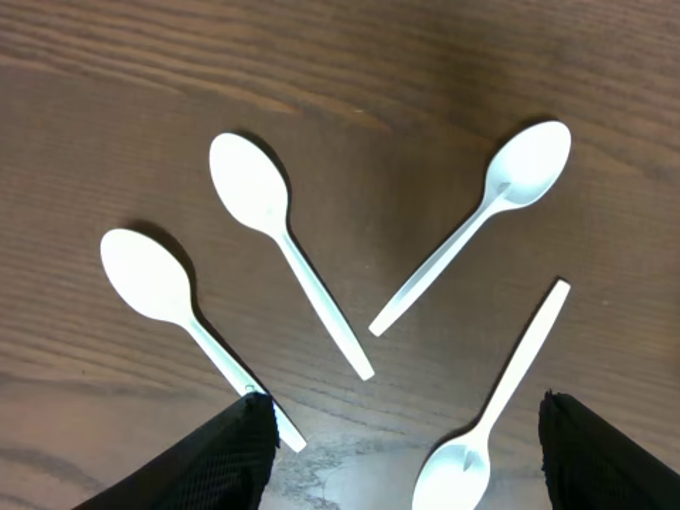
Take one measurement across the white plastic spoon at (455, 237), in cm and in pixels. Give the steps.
Actual span ≈ 16.4 cm
Edges: (372, 321), (566, 127)
Span in the image = √((566 - 372)² + (321 - 127)²) = 274 px
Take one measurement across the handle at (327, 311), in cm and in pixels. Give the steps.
Actual span ≈ 10.0 cm
Edges: (281, 235), (368, 377)
Span in the image = √((368 - 281)² + (377 - 235)²) = 167 px
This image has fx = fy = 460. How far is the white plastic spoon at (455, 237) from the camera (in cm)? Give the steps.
Distance = focal length × actual span / span in the image = 460 × 16.4 / 274 = 27.5 cm
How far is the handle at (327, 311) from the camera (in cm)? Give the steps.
Distance = focal length × actual span / span in the image = 460 × 10.0 / 167 = 27.5 cm
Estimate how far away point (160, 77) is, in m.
0.293
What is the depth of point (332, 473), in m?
0.268
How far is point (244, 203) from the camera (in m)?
0.275
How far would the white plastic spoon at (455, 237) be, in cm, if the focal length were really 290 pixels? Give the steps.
Distance = focal length × actual span / span in the image = 290 × 16.4 / 274 = 17.4 cm
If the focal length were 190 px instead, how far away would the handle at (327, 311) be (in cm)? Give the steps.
Distance = focal length × actual span / span in the image = 190 × 10.0 / 167 = 11.4 cm
